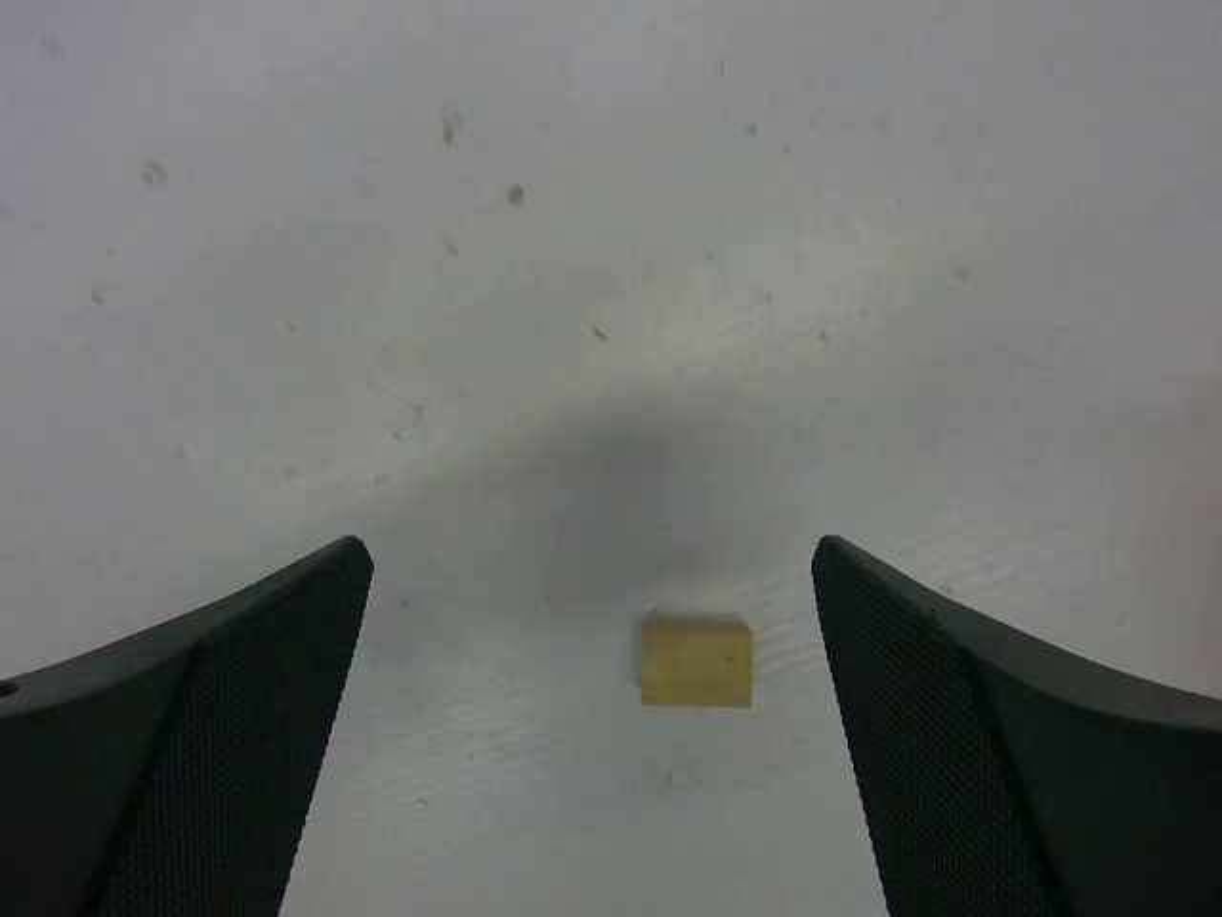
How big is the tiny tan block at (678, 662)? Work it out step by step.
True size ~ 3.2 cm
Endpoints: (638, 662), (751, 662)
Size in the image = 751 - 638 = 113 px
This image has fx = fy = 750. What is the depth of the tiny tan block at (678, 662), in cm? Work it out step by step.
Depth = focal length * true size / size in the image = 750 * 3.2 / 113 = 21.2 cm
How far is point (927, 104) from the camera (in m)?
0.21
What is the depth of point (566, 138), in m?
0.21
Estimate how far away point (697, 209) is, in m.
0.21
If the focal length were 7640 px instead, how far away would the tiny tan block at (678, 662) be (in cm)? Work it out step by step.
Depth = focal length * true size / size in the image = 7640 * 3.2 / 113 = 216.4 cm
